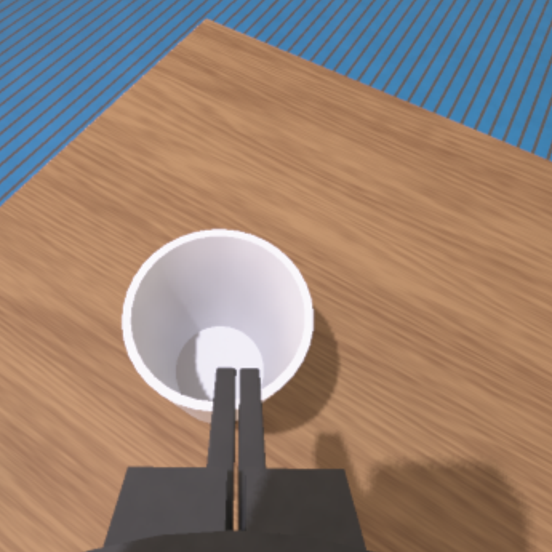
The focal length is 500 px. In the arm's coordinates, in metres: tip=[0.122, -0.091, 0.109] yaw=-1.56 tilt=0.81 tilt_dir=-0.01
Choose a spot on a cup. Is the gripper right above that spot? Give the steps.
Cup: at (216, 317)
Spot straight below the gripper: (230, 467)
Error right in the picture: about -0.008 m
Error up in the picture: about 0.066 m
Picture right, in the arm's axes = (cos(yaw), sin(yaw)) = (cos(-1.56), sin(-1.56)) = (0.011, -1.000)
Picture up, in the arm's axes = (-sin(yaw), cos(yaw)) = (1.000, 0.011)
Move = error right * picture right + error up * picture up = -0.008 * (0.011, -1.000) + 0.066 * (1.000, 0.011) = (0.066, 0.009) m
Goal = tip + move = (0.122, -0.091) + (0.066, 0.009) = (0.188, -0.082) m
Length of the move = sqrt(0.066^2 + 0.009^2) = 0.067 m
Lined up (within 0.02 m)? 0.067 >= 0.02, so no
